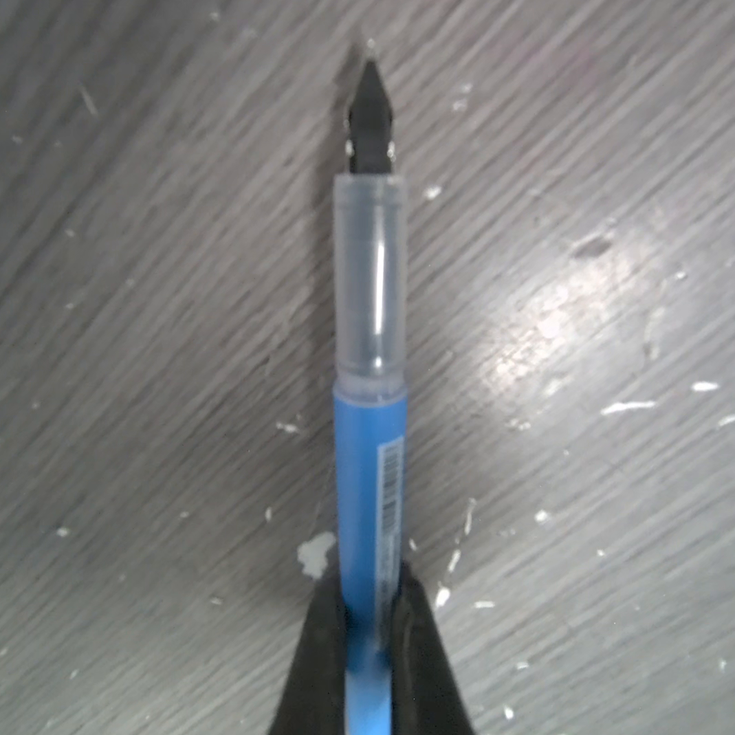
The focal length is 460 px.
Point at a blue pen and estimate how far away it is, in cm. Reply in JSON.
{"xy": [363, 364], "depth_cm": 6.9}
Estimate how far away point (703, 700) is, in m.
0.109
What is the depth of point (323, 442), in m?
0.085
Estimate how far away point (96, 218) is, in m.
0.071
